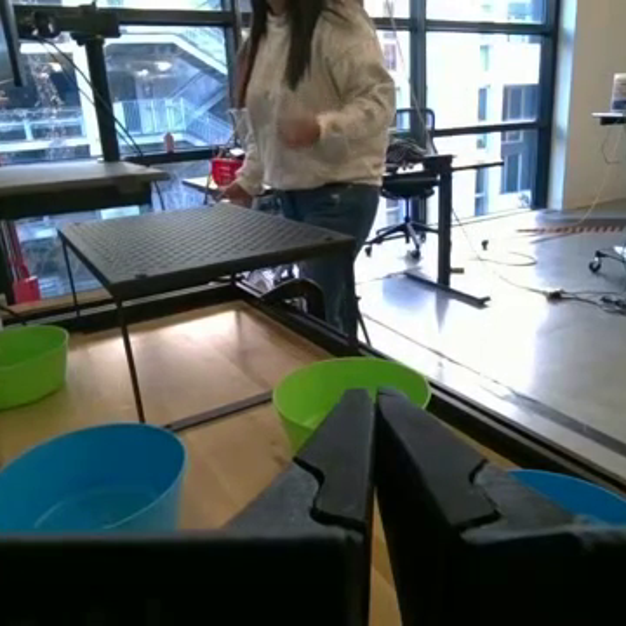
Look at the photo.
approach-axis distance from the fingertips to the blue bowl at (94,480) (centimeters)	23.3
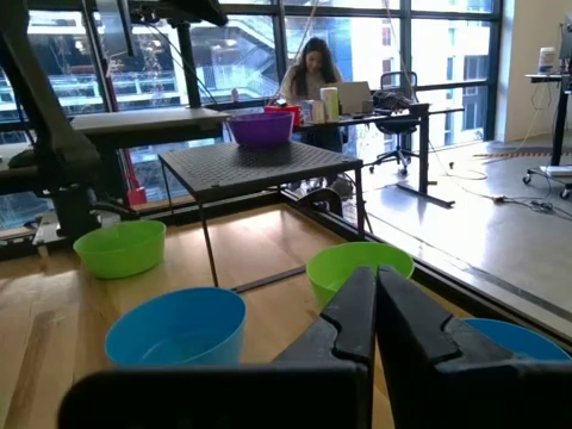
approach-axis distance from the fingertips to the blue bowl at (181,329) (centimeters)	23.3
